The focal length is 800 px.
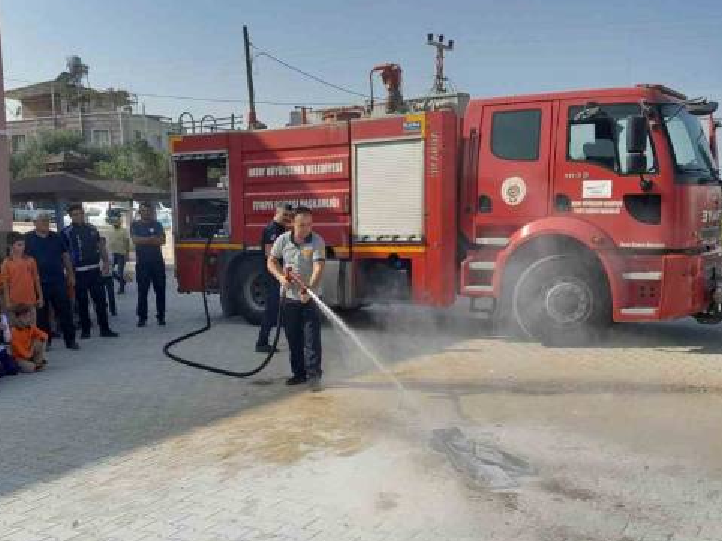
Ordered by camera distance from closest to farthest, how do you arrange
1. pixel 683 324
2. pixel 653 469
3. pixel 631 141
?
pixel 653 469
pixel 631 141
pixel 683 324

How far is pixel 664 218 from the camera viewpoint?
8924 millimetres

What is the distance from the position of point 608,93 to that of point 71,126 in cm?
5918

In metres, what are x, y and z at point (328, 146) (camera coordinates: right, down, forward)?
(-0.44, -1.67, 10.82)

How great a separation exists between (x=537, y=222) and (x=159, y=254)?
5286mm

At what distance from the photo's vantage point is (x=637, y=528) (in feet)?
13.8

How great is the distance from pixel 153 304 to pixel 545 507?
36.7 ft

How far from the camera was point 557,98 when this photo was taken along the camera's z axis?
9.44 metres

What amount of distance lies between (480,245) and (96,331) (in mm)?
5693

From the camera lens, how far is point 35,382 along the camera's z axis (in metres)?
8.02

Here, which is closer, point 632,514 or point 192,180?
point 632,514

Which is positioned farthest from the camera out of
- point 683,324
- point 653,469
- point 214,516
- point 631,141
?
point 683,324

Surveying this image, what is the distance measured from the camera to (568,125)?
30.6 feet

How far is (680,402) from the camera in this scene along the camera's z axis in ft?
22.6

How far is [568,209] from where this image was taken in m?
9.32

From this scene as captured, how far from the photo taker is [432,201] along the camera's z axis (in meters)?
10.0

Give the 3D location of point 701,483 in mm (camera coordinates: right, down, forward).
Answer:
(2039, 1282, 4911)

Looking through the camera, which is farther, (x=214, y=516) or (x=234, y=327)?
(x=234, y=327)

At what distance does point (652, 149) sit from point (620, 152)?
12.6 inches

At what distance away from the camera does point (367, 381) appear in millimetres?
7776

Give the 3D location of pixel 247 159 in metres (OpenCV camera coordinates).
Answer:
(-1.63, -1.59, 11.47)

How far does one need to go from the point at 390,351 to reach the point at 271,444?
12.9 ft

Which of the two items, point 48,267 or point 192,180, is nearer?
point 48,267
